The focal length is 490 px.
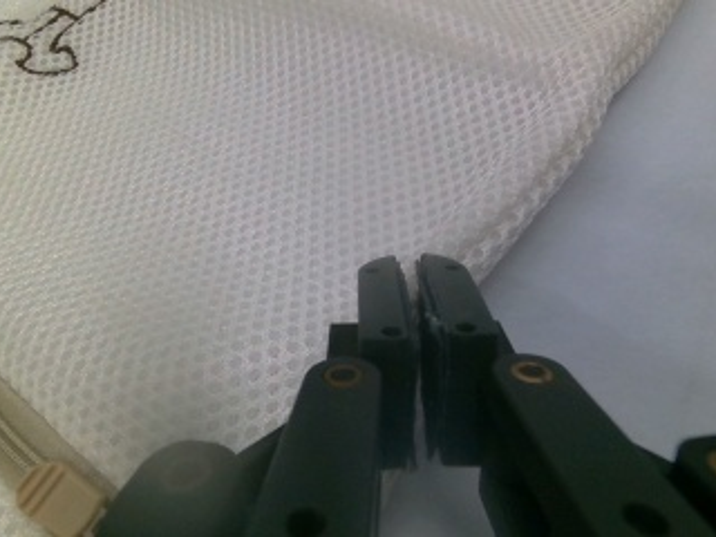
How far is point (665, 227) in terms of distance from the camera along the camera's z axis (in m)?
0.14

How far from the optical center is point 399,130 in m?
0.17

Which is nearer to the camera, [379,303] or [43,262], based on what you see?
[379,303]

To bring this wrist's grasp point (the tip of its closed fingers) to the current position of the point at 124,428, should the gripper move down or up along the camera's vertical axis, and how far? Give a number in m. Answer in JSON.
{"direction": "down", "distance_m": 0.030}

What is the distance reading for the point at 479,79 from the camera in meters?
0.17

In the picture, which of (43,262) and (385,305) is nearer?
(385,305)

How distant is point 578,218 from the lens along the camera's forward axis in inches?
5.54

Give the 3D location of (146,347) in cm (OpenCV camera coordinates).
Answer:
(-5.4, 2.0, 12.5)

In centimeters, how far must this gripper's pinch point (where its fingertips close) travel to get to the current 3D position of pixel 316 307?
2.4

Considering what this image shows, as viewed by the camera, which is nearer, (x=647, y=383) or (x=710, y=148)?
(x=647, y=383)

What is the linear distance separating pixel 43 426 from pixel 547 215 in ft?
0.46

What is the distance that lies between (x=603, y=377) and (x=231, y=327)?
94mm

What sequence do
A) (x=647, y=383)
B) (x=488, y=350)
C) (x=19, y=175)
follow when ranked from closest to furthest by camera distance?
(x=488, y=350), (x=647, y=383), (x=19, y=175)

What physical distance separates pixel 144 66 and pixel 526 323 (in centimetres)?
17.8

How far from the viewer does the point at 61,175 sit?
7.13 inches

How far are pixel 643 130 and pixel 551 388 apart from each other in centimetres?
12.8

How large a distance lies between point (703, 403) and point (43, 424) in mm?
156

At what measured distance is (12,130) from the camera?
0.638 feet

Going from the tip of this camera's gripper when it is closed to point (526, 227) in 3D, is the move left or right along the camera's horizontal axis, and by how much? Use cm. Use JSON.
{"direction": "right", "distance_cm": 3.7}

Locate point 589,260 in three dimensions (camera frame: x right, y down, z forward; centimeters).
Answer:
(6.5, -0.2, 13.6)

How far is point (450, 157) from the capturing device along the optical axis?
0.15 meters

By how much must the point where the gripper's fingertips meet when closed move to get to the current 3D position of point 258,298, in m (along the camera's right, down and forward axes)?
(-0.037, 0.002, 0.018)

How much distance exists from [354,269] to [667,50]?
0.14 metres

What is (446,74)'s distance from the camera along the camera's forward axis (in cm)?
17.1

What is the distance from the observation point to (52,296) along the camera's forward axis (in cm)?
14.5

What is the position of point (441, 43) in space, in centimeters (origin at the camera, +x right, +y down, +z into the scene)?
(3.1, -8.2, 17.7)

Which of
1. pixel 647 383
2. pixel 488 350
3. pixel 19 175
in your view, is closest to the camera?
pixel 488 350
